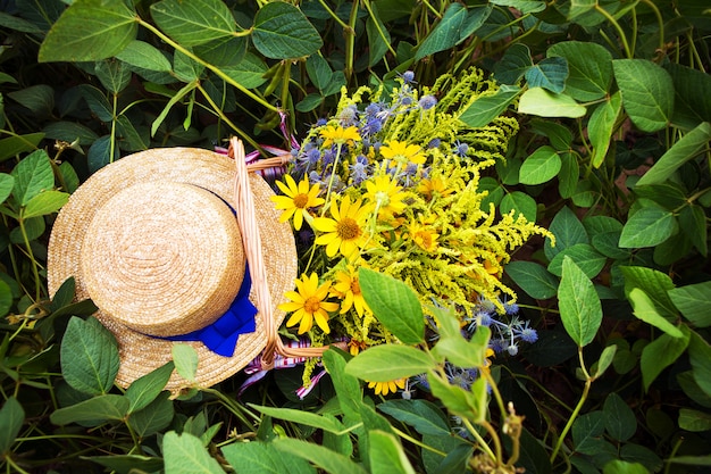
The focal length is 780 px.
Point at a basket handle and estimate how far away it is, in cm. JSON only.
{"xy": [259, 257], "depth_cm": 96.1}
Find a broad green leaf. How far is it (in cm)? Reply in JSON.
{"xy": [578, 304], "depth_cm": 84.3}
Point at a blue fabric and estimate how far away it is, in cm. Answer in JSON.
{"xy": [227, 324], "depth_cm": 105.8}
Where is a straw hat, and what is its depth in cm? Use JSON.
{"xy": [170, 257], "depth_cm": 98.2}
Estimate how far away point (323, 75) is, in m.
1.122
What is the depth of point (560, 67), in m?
0.925
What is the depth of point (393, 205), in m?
0.915
